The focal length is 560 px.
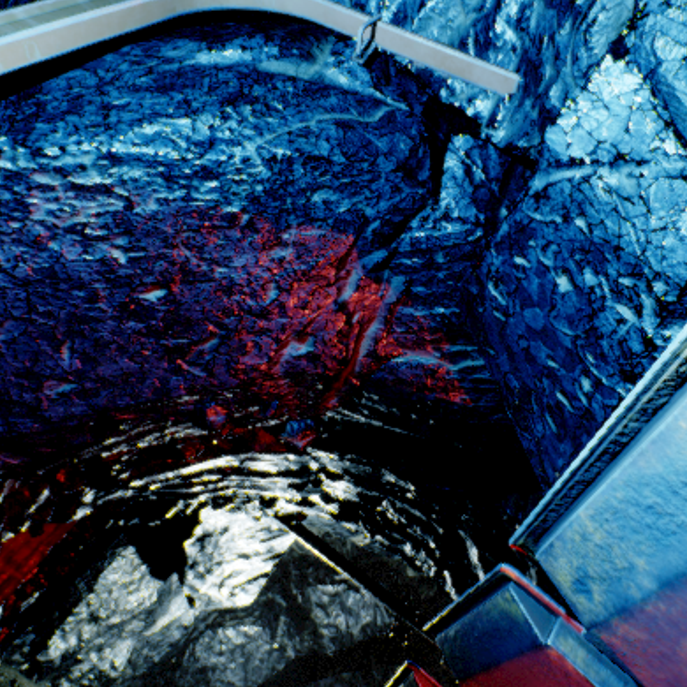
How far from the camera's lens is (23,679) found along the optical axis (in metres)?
12.0

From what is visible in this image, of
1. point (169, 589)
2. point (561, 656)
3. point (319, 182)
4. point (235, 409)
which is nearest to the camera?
point (319, 182)

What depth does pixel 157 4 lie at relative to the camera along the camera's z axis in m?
2.53

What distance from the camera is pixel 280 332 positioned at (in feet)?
10.1

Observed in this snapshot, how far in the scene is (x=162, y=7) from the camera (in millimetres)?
2558

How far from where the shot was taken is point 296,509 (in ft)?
27.3

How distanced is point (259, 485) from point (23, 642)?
914 centimetres

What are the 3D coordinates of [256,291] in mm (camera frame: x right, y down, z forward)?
(-417, -273, 2914)

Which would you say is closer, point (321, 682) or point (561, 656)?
point (561, 656)

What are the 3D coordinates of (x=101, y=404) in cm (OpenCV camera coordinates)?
(-121, 29, 316)

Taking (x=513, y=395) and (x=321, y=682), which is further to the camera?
(x=321, y=682)

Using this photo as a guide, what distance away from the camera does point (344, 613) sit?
16734 millimetres

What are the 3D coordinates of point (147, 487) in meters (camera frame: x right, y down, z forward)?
(-1.77, 1.30, 5.71)

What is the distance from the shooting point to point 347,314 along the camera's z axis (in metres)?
3.10

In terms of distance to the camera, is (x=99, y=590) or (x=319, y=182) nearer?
(x=319, y=182)

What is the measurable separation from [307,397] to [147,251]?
128 centimetres

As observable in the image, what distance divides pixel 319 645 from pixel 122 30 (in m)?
16.9

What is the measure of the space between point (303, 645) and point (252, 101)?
16.5m

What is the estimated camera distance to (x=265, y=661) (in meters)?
15.9

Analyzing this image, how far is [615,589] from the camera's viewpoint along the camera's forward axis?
1.78 m

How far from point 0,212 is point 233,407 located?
1465 mm

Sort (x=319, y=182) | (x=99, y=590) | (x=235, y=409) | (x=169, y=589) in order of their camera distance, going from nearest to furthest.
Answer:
(x=319, y=182) → (x=235, y=409) → (x=99, y=590) → (x=169, y=589)

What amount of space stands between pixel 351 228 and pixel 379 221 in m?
0.15
